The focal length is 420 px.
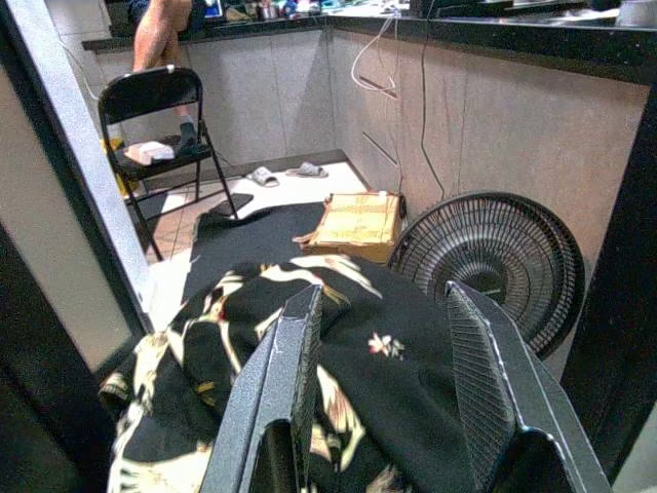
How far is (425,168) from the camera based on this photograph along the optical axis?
1.301 meters

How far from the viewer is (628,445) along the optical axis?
0.649 meters

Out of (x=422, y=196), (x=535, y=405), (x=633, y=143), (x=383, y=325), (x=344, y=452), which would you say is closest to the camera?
(x=535, y=405)

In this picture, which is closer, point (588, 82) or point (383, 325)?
point (383, 325)

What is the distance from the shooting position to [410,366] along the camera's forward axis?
373mm

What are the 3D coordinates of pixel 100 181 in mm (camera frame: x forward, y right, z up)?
(1151, -641, 179)

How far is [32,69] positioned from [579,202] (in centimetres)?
113.6

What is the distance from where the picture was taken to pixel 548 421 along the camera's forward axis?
0.067m

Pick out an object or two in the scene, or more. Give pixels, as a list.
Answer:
- shirt (205, 354)
- folding chair (154, 102)

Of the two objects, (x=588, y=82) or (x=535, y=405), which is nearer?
(x=535, y=405)

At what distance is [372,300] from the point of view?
1.418 ft

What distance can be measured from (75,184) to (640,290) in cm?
116.4

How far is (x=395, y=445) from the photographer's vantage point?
30.9 cm

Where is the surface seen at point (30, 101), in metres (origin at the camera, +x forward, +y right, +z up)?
(0.917, -0.663, 0.318)

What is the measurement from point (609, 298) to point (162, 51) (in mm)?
1678

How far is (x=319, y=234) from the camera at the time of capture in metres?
1.377

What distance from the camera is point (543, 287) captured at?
68.6 cm

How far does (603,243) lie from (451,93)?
0.593 metres
